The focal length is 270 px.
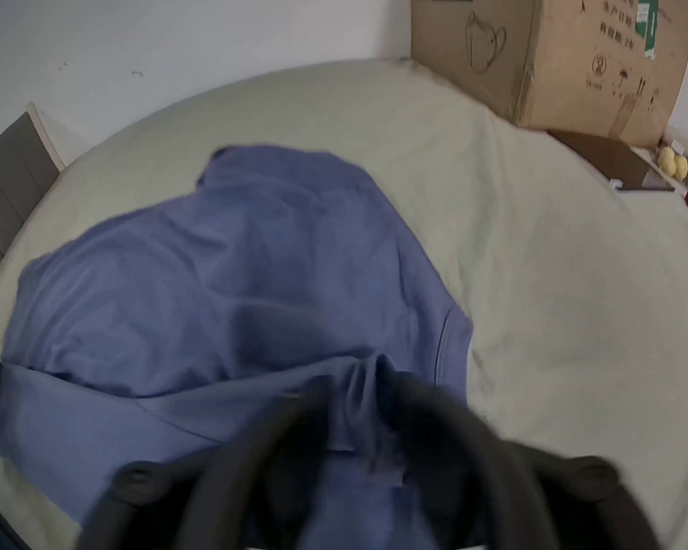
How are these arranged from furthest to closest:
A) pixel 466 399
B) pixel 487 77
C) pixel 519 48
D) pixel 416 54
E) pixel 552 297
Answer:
pixel 416 54 > pixel 487 77 > pixel 519 48 > pixel 552 297 > pixel 466 399

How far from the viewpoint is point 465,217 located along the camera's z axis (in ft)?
0.700

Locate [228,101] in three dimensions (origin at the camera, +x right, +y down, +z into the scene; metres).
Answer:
(-0.280, -0.397, 0.505)

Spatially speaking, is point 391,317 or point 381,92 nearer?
point 391,317

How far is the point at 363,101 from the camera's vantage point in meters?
0.389

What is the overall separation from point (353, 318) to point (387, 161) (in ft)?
0.623

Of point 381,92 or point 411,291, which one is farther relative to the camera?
point 381,92

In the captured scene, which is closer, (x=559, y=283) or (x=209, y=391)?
(x=209, y=391)

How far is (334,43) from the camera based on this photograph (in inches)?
24.70

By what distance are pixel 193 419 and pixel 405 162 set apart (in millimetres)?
292

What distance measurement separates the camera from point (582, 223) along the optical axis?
0.196 meters

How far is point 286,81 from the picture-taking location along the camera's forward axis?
0.535 m

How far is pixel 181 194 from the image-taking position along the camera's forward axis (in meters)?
0.284

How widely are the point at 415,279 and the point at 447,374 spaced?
65 mm

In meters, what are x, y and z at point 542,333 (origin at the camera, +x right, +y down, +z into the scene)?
(0.135, 0.043, 0.148)

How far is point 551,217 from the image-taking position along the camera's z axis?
0.669 ft

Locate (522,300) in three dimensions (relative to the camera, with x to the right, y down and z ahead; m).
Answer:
(0.128, 0.020, 0.164)

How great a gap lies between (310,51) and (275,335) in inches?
34.62

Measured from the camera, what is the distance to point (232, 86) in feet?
2.045

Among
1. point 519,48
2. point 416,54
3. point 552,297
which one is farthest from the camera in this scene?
point 416,54

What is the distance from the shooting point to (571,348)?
13.8cm

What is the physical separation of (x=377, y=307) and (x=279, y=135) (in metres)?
0.296

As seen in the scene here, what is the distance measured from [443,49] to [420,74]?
0.099 meters
